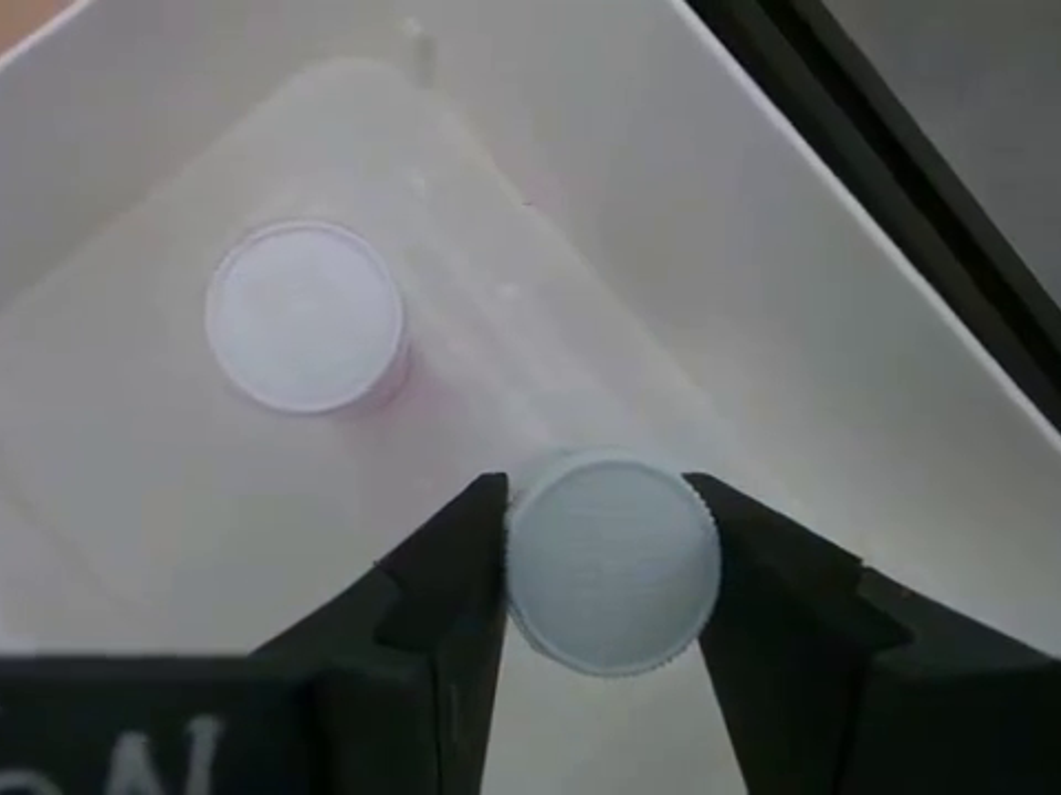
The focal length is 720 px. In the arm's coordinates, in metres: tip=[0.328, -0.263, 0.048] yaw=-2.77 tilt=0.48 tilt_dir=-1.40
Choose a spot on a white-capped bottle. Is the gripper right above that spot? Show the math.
White-capped bottle: at (613, 562)
Spot straight below the gripper: (605, 521)
Offset right in the image ≈ -0.004 m
Offset up in the image ≈ -0.004 m
Image right, in the arm's axes = (cos(yaw), sin(yaw)) = (cos(-2.77), sin(-2.77)) = (-0.932, -0.363)
Image up, in the arm's axes = (-sin(yaw), cos(yaw)) = (0.363, -0.932)
Move = offset right × image right + offset up × image up = -0.004 × (-0.932, -0.363) + (-0.004) × (0.363, -0.932) = (0.002, 0.005) m
Target = tip + move = (0.328, -0.263) + (0.002, 0.005) = (0.330, -0.258) m
Distance to move = √(0.002² + 0.005²) = 0.005 m
Lined up (within 0.02 m)? 0.005 < 0.02, so yes
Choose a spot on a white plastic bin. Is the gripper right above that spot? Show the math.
White plastic bin: at (885, 288)
Spot straight below the gripper: (605, 521)
Offset right in the image ≈ 0.034 m
Offset up in the image ≈ 0.031 m
Image right, in the arm's axes = (cos(yaw), sin(yaw)) = (cos(-2.77), sin(-2.77)) = (-0.932, -0.363)
Image up, in the arm's axes = (-sin(yaw), cos(yaw)) = (0.363, -0.932)
Move = offset right × image right + offset up × image up = 0.034 × (-0.932, -0.363) + 0.031 × (0.363, -0.932) = (-0.020, -0.041) m
Target = tip + move = (0.328, -0.263) + (-0.020, -0.041) = (0.308, -0.304) m
Distance to move = √((-0.020)² + (-0.041)²) = 0.046 m
Lined up (within 0.02 m)? 0.046 ≥ 0.02, so no
